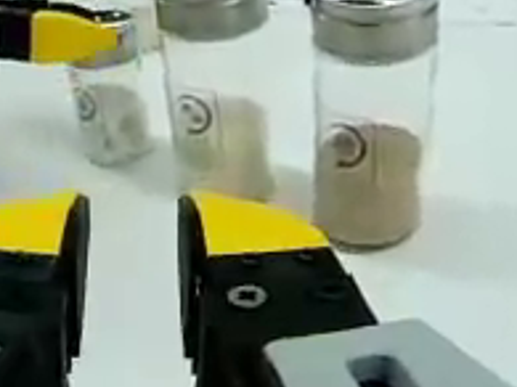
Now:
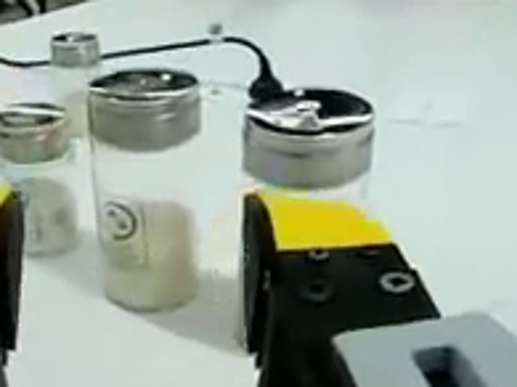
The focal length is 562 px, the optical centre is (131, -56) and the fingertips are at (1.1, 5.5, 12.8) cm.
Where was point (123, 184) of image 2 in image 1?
[196, 75]
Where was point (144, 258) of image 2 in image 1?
[220, 152]
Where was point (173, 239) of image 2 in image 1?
[246, 135]
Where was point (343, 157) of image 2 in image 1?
[410, 26]
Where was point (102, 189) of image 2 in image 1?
[174, 83]
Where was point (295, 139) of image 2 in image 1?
[363, 8]
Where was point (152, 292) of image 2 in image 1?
[230, 186]
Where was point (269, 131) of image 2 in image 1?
[337, 2]
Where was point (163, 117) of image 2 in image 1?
[231, 2]
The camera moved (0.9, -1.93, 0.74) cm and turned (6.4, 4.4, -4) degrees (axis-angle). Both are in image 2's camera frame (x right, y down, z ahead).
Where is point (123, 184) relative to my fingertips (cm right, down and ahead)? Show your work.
In image 1: (196, 75)
Lens distortion: too large to triangulate
Estimated depth ≈ 24.2 cm
Right of the camera ≈ -0.4 cm
Down from the camera ≈ 11.0 cm
From the fingertips = (right, down, depth) - fingertips = (-0.4, 11.0, 24.2) - (1.1, 5.5, 12.8) = (-1.5, 5.5, 11.4) cm
Between the fingers? no
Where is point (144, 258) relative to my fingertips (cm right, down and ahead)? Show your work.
In image 1: (220, 152)
Lens distortion: too large to triangulate
Estimated depth ≈ 24.1 cm
Right of the camera ≈ 0.6 cm
Down from the camera ≈ 15.2 cm
From the fingertips = (right, down, depth) - fingertips = (0.6, 15.2, 24.1) - (1.1, 5.5, 12.8) = (-0.5, 9.7, 11.3) cm
Between the fingers? no
